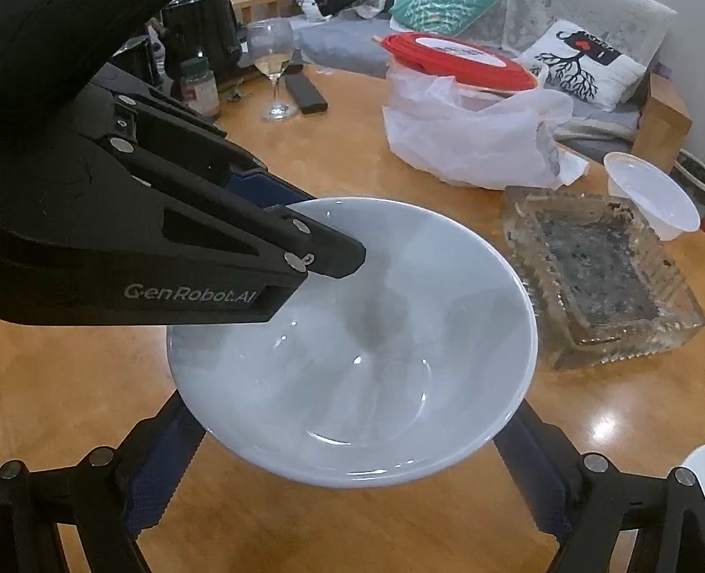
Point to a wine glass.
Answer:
(274, 65)

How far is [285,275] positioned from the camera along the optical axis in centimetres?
8.6

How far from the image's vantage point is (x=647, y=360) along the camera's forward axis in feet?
0.68

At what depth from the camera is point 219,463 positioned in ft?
0.57

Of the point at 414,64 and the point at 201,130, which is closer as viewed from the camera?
the point at 201,130

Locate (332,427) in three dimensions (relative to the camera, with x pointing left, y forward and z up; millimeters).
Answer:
(7, 126, -51)

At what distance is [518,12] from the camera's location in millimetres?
1012

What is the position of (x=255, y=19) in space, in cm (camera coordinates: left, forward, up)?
(50.8, 150.1, 141.6)

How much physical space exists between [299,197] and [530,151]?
0.21m

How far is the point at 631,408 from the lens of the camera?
0.610 feet

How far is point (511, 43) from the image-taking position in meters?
1.12

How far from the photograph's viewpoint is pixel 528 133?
24.6 cm

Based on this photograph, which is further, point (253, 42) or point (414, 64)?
point (253, 42)

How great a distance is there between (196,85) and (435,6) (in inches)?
48.71

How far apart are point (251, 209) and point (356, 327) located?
0.261 ft

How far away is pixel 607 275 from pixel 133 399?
1.219ft

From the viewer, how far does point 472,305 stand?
0.14 metres

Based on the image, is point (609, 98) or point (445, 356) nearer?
point (445, 356)
